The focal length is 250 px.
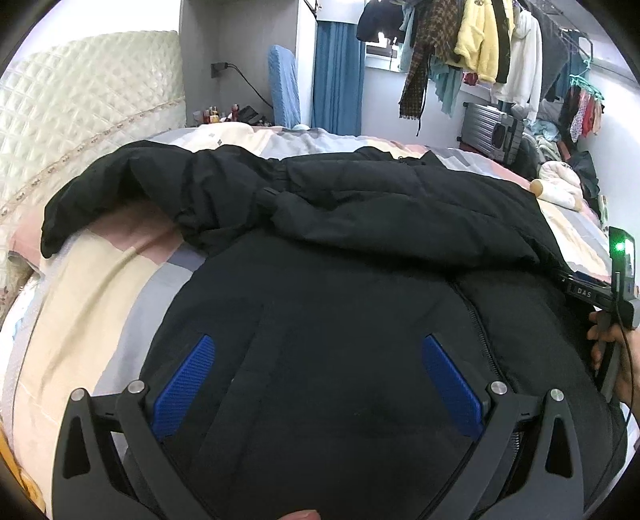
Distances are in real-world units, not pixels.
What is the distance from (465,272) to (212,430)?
284 mm

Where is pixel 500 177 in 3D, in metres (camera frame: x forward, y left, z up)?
(0.626, -0.619, 0.293)

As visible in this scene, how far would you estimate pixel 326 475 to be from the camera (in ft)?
0.319

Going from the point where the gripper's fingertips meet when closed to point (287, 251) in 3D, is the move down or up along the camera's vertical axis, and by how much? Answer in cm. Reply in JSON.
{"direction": "up", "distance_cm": 4.8}

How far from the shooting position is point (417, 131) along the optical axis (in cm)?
169.4

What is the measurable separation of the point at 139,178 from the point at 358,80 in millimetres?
1936

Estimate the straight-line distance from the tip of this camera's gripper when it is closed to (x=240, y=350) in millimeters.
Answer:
73

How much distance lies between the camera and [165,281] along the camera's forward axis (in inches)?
9.70

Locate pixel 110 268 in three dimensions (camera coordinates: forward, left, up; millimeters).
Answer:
(230, 262, -6)

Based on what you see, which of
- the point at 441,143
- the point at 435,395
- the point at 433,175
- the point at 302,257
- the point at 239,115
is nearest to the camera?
the point at 435,395

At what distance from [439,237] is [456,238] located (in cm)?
2.2

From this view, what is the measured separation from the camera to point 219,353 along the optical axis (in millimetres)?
163

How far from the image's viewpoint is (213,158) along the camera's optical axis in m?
0.296

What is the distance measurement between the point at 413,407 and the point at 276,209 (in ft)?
0.760

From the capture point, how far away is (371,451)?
0.109 m

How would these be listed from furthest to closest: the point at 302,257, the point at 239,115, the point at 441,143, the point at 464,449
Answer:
the point at 441,143 → the point at 239,115 → the point at 302,257 → the point at 464,449

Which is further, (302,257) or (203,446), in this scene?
(302,257)

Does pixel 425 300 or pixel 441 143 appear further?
pixel 441 143

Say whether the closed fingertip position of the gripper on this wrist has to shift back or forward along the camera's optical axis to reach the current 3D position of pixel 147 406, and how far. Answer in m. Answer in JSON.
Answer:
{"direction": "back", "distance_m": 0.075}

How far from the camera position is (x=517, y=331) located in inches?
7.04

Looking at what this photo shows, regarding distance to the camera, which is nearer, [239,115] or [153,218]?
[153,218]

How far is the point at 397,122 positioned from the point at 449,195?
1.986 meters

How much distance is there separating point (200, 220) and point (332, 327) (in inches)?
7.89

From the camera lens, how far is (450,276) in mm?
248

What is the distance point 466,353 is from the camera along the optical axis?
16.2 centimetres

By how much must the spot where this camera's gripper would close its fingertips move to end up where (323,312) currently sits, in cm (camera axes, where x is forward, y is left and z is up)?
(6.6, -0.5, -0.4)

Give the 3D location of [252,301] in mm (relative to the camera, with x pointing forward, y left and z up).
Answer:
(204, 55, -32)
